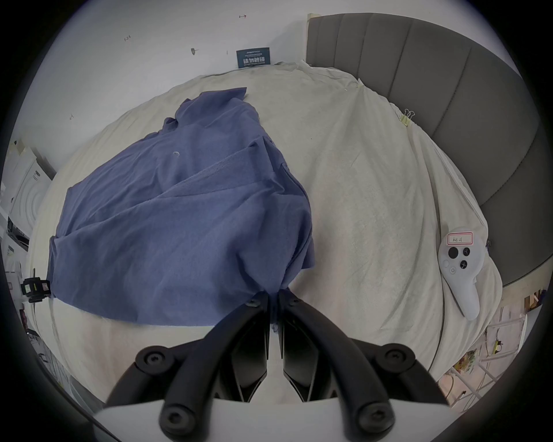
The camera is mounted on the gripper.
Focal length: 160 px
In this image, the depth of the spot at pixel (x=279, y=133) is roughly 217 millimetres.
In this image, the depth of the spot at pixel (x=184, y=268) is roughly 132 millimetres.
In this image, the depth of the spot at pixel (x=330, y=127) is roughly 221 millimetres.
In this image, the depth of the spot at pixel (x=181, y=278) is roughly 128 millimetres.
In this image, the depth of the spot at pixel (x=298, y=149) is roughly 199 millimetres.
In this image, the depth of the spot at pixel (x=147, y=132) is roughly 277 millimetres.
